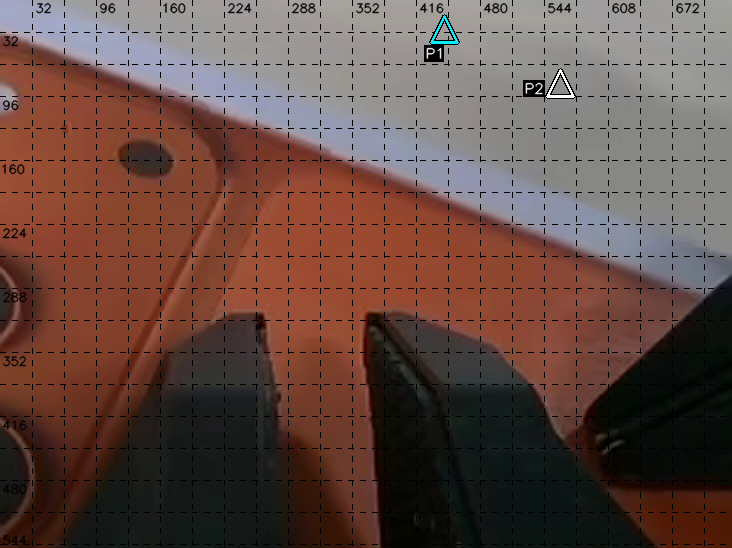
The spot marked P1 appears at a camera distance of 20.9 cm.
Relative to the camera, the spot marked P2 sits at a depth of 20.9 cm.
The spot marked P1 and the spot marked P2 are 2.3 cm apart.
